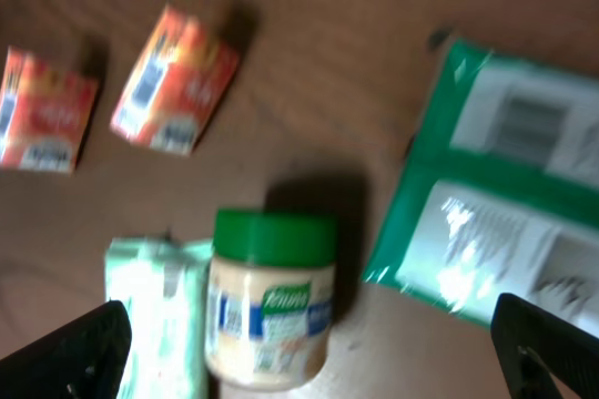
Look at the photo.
### What is the longest measurement of the packet near <188, 62> (cm)? Just the number.
7.6

### How far should the jaws open to grab the packet near <188, 62> (cm)? Just the number.
5.2

### Work out which of the jar near <271, 275> and the packet near <188, 62> is closer to the camera.
jar

### what depth is the barcode near <527, 132> at
Report lengths in cm. Just the number.
18.0

